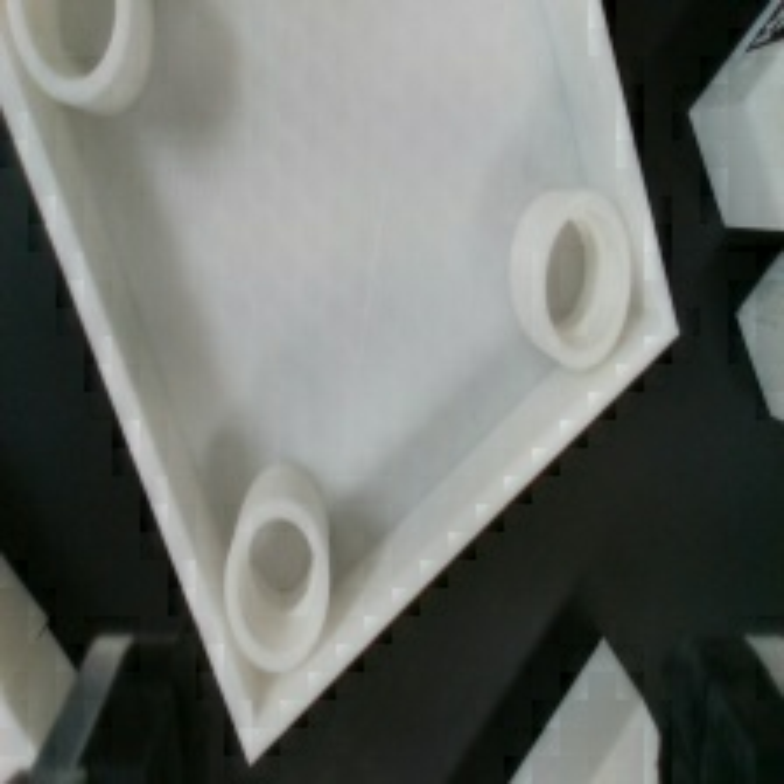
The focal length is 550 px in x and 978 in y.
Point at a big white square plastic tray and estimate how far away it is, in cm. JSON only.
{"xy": [295, 243], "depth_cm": 19.4}
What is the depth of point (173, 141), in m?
0.186
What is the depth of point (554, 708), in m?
0.227
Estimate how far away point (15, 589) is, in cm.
19.0
